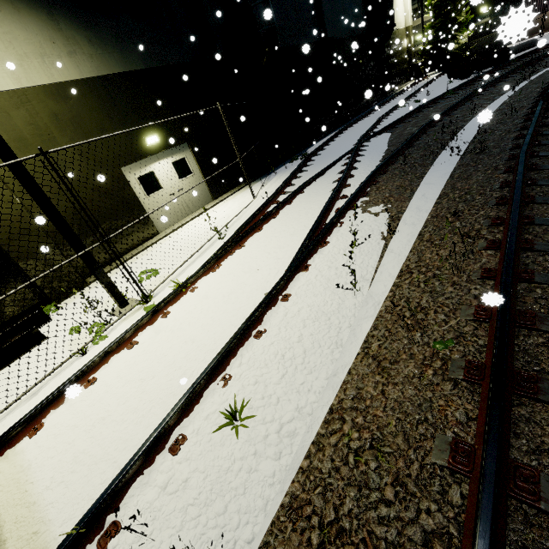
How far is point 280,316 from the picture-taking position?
3643 millimetres

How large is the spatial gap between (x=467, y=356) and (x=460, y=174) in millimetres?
5012

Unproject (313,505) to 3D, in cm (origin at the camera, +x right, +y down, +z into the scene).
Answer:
(28, 166, 197)

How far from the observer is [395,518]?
1715 mm

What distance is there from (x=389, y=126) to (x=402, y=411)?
41.6ft

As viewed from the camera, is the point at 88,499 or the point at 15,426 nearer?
the point at 88,499

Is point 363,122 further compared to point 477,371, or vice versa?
point 363,122

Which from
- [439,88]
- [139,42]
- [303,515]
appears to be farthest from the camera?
[439,88]

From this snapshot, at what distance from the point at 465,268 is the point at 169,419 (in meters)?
3.71

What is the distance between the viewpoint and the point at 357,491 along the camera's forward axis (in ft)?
6.31

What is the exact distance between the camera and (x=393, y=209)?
18.0 feet

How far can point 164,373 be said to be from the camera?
11.5 feet

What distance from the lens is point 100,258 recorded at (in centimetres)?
888

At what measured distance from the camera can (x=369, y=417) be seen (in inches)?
91.7

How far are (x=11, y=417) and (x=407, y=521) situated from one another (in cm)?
503

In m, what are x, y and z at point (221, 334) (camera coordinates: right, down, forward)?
(-0.72, 0.83, 3.76)

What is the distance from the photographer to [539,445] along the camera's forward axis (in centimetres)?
177

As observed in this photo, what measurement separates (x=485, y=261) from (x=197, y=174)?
1078 centimetres

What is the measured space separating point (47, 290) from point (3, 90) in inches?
203

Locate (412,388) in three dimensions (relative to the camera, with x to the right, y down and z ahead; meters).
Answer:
(1.19, 0.98, 2.37)

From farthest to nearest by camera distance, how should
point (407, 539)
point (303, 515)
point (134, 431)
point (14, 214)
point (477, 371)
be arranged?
1. point (14, 214)
2. point (134, 431)
3. point (477, 371)
4. point (303, 515)
5. point (407, 539)

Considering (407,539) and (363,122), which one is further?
(363,122)

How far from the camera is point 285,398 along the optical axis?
2.70 meters
